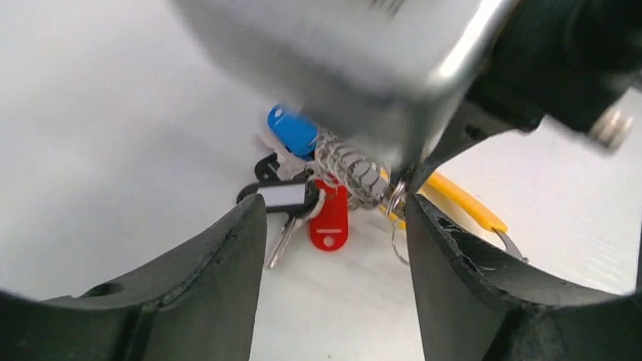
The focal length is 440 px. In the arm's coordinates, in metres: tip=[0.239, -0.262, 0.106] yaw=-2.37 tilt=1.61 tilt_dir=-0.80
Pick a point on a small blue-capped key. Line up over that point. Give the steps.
Small blue-capped key: pixel (294, 129)
Going straight down, the gripper lands at: (317, 319)
Error right in the picture ~ -0.019 m
Error up in the picture ~ 0.111 m
Picture right, in the arm's axes = (cos(yaw), sin(yaw)) = (cos(-2.37), sin(-2.37)) = (-0.717, -0.697)
Picture up, in the arm's axes = (-sin(yaw), cos(yaw)) = (0.697, -0.717)
Move = error right * picture right + error up * picture up = -0.019 * (-0.717, -0.697) + 0.111 * (0.697, -0.717) = (0.091, -0.066) m
New position = tip + move = (0.239, -0.262) + (0.091, -0.066) = (0.330, -0.328) m
Length of the move = sqrt(0.091**2 + (-0.066)**2) = 0.112 m
Lined up already (within 0.02 m)? 0.112 >= 0.02, so no
